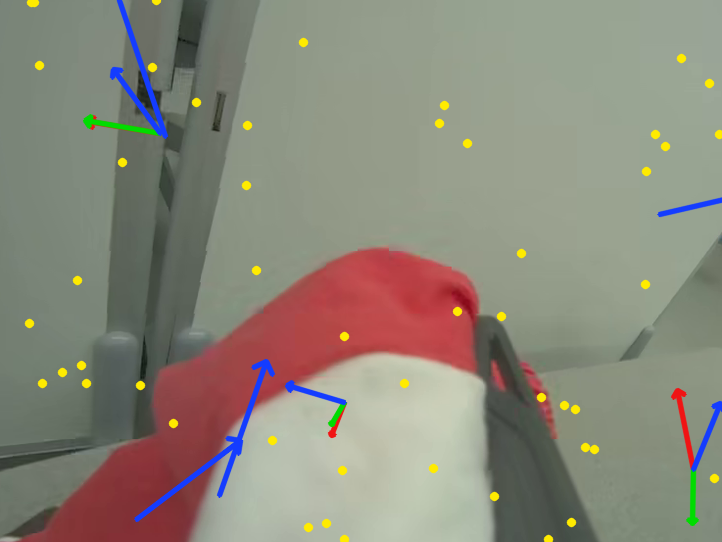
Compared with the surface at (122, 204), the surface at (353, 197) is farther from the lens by 3.0 inches.
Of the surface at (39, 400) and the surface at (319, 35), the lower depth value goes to the surface at (319, 35).
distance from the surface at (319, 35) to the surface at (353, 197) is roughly 6.6 inches
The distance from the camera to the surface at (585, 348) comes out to 38.1 inches.
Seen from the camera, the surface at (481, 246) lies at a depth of 26.4 inches.
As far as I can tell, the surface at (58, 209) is 18.1 inches from the camera.
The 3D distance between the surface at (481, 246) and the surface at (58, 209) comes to 18.8 inches.
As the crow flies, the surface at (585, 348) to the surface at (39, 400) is 36.0 inches.
